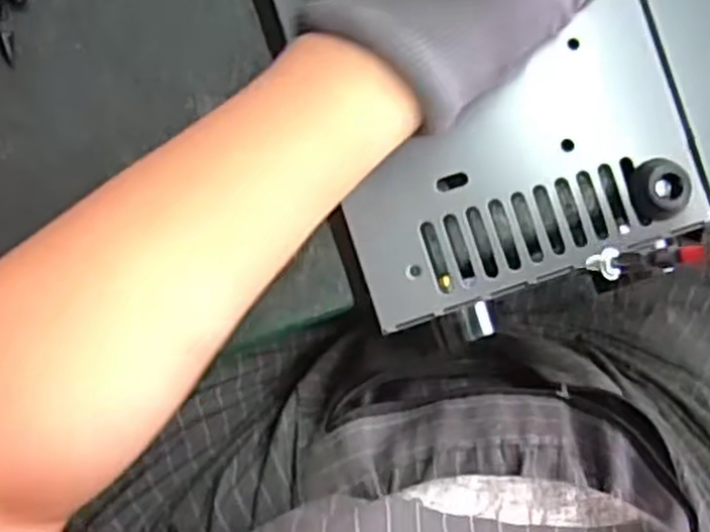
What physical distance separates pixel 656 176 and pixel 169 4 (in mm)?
217

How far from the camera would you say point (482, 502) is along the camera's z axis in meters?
0.304

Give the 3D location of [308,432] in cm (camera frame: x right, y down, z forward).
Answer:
(-2.2, 8.4, 41.4)

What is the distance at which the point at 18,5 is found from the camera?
0.339 m

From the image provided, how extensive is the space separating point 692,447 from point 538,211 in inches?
8.83

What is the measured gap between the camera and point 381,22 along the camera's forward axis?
0.845ft

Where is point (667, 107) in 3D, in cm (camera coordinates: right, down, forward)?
(13.5, -6.9, 33.1)

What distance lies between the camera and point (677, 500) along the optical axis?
15.16 inches

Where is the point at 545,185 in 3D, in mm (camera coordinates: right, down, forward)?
(80, -34, 327)

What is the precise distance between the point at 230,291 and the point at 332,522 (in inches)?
3.35

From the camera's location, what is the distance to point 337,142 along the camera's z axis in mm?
265

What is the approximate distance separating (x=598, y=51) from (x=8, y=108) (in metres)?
0.246

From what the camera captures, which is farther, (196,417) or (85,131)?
(196,417)

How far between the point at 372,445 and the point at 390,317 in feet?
0.313

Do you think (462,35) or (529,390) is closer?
(462,35)

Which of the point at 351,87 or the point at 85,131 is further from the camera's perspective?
the point at 85,131

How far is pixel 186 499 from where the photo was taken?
0.425 metres

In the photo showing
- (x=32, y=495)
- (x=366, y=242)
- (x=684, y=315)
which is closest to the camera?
(x=32, y=495)

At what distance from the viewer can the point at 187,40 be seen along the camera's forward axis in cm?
34.5

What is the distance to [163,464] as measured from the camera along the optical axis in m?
0.444

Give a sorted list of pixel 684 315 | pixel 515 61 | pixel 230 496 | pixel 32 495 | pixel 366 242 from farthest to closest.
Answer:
1. pixel 684 315
2. pixel 230 496
3. pixel 366 242
4. pixel 515 61
5. pixel 32 495

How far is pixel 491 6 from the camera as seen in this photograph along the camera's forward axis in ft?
0.862

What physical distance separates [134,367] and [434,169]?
140 mm
